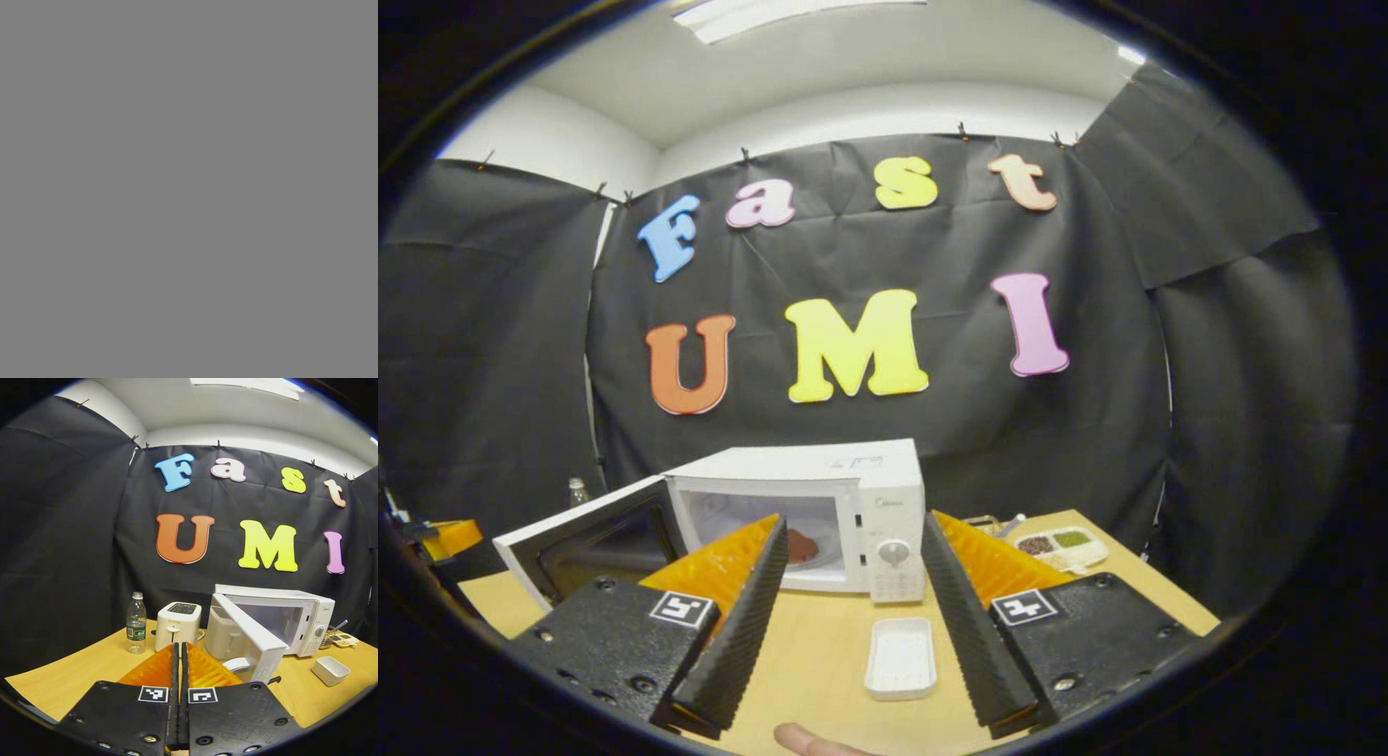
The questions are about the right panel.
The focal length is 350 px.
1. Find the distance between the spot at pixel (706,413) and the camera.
Estimated at 936 mm.
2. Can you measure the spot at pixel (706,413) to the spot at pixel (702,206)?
I'd say 838 mm.
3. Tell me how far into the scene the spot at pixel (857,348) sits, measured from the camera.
Maybe 928 mm.
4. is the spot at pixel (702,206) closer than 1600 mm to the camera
Yes
